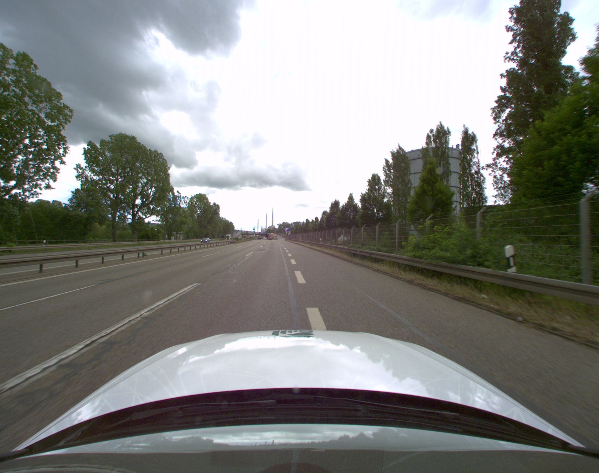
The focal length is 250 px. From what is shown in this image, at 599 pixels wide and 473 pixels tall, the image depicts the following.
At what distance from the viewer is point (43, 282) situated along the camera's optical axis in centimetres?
876

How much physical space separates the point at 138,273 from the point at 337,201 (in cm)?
3152

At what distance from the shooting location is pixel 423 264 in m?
8.70

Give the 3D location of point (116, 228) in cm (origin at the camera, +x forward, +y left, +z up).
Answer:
(5196, 3876, 159)

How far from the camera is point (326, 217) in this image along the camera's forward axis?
38814 millimetres

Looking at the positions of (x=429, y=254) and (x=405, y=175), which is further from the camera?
(x=405, y=175)

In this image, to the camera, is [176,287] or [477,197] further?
[477,197]

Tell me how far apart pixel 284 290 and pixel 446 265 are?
480cm

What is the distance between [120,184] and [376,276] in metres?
59.9

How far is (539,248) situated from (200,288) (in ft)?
66.6

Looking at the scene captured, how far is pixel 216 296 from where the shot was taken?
6.43 metres

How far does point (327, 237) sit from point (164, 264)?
753 inches

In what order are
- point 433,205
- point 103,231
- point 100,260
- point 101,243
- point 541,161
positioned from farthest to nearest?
point 103,231 → point 101,243 → point 100,260 → point 433,205 → point 541,161

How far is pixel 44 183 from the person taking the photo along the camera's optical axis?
31447mm

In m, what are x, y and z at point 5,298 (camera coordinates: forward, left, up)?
(6.28, 7.63, -1.58)

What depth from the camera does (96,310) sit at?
5.18 m

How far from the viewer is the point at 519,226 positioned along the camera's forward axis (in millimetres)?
24877

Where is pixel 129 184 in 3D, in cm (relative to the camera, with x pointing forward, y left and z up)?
(5173, 3570, 1073)

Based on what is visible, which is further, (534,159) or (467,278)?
(534,159)

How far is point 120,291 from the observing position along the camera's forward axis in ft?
23.6

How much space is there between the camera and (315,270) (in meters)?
11.3

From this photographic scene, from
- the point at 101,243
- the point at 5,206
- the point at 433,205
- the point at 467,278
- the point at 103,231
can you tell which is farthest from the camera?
the point at 103,231

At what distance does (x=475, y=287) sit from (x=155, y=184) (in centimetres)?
6298
